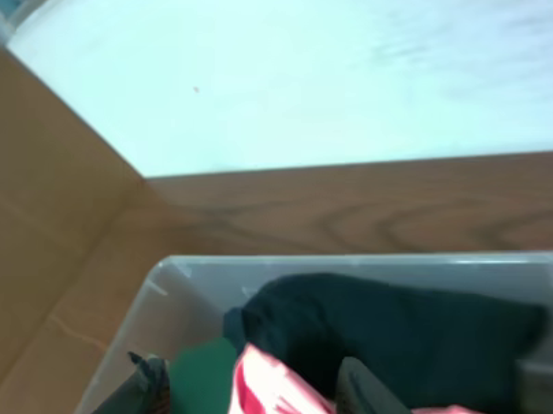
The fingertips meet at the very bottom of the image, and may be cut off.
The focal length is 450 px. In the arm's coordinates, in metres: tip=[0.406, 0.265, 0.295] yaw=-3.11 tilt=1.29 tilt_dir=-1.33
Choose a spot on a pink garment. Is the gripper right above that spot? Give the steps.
Pink garment: pixel (271, 406)
Spot straight below the gripper: below the image
Error right in the image ≈ -0.087 m
Error up in the image ≈ 0.070 m
Image right, in the arm's axes = (cos(yaw), sin(yaw)) = (cos(-3.11), sin(-3.11)) = (-1.000, -0.032)
Image up, in the arm's axes = (-sin(yaw), cos(yaw)) = (0.032, -1.000)
Move = error right * image right + error up * image up = -0.087 * (-1.000, -0.032) + 0.070 * (0.032, -1.000) = (0.089, -0.067) m
Goal = tip + move = (0.406, 0.265) + (0.089, -0.067) = (0.495, 0.198) m
Length of the move = sqrt(0.089^2 + (-0.067)^2) = 0.111 m
Lined up (within 0.02 m)? 0.111 >= 0.02, so no
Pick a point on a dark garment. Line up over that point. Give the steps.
Dark garment: pixel (394, 328)
Spot straight below the gripper: below the image
Error right in the image ≈ -0.015 m
Error up in the image ≈ 0.115 m
Image right, in the arm's axes = (cos(yaw), sin(yaw)) = (cos(-3.11), sin(-3.11)) = (-1.000, -0.032)
Image up, in the arm's axes = (-sin(yaw), cos(yaw)) = (0.032, -1.000)
Move = error right * image right + error up * image up = -0.015 * (-1.000, -0.032) + 0.115 * (0.032, -1.000) = (0.019, -0.115) m
Goal = tip + move = (0.406, 0.265) + (0.019, -0.115) = (0.425, 0.150) m
Length of the move = sqrt(0.019^2 + (-0.115)^2) = 0.117 m
Lined up already (within 0.02 m)? 0.117 >= 0.02, so no
